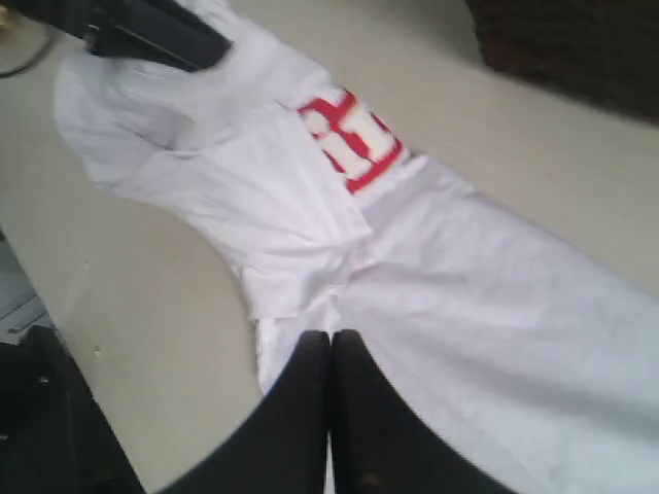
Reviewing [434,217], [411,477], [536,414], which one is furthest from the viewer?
[434,217]

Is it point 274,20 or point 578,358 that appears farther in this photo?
point 274,20

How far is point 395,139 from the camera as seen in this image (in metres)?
0.438

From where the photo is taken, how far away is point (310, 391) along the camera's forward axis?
88mm

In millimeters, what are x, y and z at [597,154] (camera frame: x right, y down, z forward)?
(192, -51, 364)

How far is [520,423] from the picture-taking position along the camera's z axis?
12.64 inches

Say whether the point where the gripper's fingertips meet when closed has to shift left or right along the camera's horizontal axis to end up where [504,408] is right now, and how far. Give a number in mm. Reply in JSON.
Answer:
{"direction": "right", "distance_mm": 112}

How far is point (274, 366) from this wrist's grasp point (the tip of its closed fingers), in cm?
31.5

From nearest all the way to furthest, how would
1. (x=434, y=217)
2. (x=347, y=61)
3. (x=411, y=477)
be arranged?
(x=411, y=477) < (x=434, y=217) < (x=347, y=61)

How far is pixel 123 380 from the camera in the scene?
20.04 inches

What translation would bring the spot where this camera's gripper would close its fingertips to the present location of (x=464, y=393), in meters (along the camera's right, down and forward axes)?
(0.090, 0.078, 0.221)

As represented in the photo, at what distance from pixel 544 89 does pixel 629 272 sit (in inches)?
6.27

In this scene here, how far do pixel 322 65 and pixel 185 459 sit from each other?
1.314ft

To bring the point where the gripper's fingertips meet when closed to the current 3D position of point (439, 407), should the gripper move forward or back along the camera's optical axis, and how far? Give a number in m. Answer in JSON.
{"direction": "forward", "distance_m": 0.226}

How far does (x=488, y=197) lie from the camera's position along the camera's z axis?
0.391m

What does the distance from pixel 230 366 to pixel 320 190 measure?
0.180m

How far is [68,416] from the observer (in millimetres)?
496

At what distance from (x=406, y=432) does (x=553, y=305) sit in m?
0.296

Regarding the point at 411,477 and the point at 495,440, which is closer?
the point at 411,477

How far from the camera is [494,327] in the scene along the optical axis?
350 millimetres

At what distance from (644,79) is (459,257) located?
0.535ft

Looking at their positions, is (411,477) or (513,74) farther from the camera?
(513,74)

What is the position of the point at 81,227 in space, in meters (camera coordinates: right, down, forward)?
(-0.309, 0.001, 0.643)

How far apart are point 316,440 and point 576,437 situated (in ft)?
0.955

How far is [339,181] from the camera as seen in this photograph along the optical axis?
0.407 m

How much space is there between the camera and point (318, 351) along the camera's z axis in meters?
0.103

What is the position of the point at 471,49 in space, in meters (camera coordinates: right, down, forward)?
(0.127, -0.157, 0.452)
